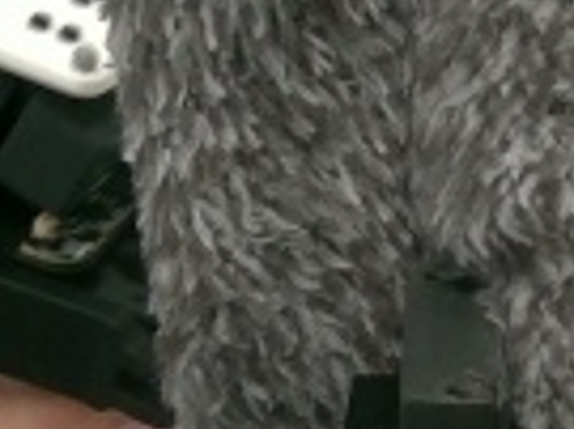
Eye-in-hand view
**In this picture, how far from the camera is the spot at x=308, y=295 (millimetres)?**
Approximately 98 millimeters.

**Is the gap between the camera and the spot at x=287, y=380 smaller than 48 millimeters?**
No.

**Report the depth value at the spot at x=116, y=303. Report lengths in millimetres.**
Approximately 234 millimeters.

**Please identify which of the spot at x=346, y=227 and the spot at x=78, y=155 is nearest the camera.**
The spot at x=346, y=227.

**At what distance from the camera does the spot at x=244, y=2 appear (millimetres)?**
Approximately 96 millimeters.

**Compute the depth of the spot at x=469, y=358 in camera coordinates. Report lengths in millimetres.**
Approximately 80 millimeters.

